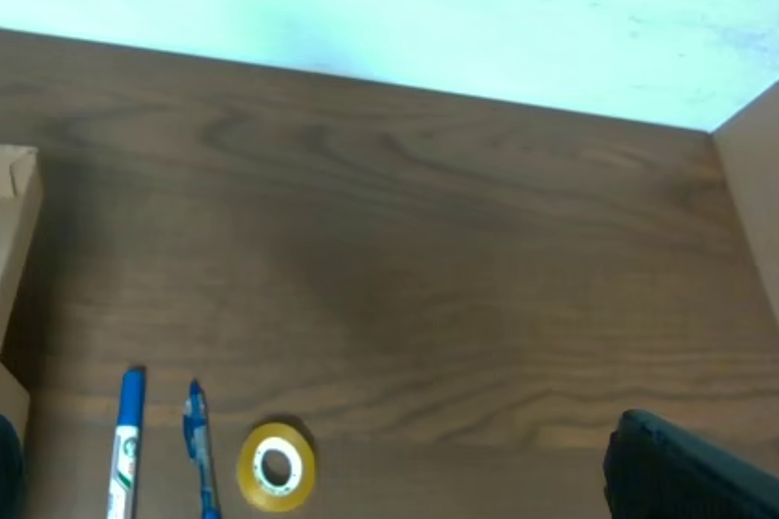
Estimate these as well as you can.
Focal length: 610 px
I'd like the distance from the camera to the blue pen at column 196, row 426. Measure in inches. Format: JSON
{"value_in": 16.9}
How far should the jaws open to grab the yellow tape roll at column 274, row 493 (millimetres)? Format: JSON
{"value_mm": 53}
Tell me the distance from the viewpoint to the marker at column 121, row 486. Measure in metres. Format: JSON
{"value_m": 0.394}
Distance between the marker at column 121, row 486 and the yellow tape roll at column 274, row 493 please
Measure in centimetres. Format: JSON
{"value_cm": 10.1}
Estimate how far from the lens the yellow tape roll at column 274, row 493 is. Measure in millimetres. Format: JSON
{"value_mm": 407}
